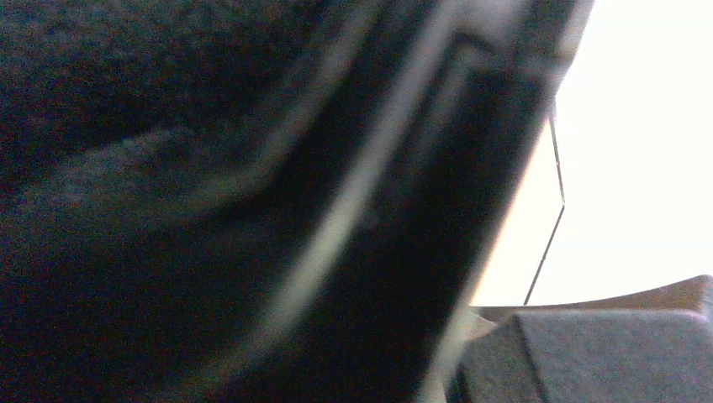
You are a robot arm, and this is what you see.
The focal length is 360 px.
Q1. Guess how far the point at column 618, row 285 is from the lens. [millimetres] Answer in a sentence.
A1. The range from the camera to the point at column 618, row 285 is 621 millimeters.

Q2. Tell me how far into the scene the point at column 599, row 231 sits, measured from the camera. [millimetres] Answer in a sentence.
A2. In camera coordinates, the point at column 599, row 231 has a depth of 647 millimeters.

Q3. How much farther than the point at column 134, row 108 is the point at column 685, row 227 from the camera? [millimetres] Answer in a sentence.
A3. The difference in camera distance, the point at column 685, row 227 minus the point at column 134, row 108, is 453 millimeters.

Q4. What's the distance to the point at column 570, row 141 from the camera position? [millimetres] Answer in a sentence.
A4. The range from the camera to the point at column 570, row 141 is 532 millimeters.

Q5. What depth would a depth sensor at the camera report for the point at column 595, row 191? [millimetres] Answer in a sentence.
A5. From the lens, the point at column 595, row 191 is about 655 millimeters away.

